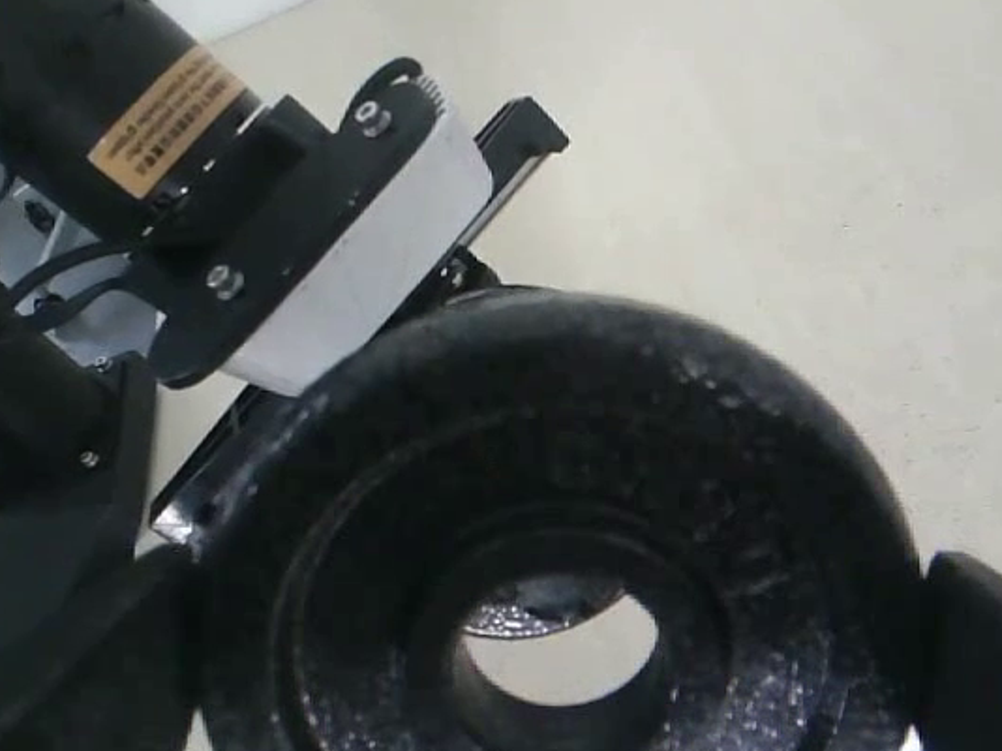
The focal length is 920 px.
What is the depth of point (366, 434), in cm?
9.0
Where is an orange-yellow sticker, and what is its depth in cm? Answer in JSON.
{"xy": [137, 151], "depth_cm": 19.8}
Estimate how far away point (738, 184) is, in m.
0.541
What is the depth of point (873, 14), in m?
0.602
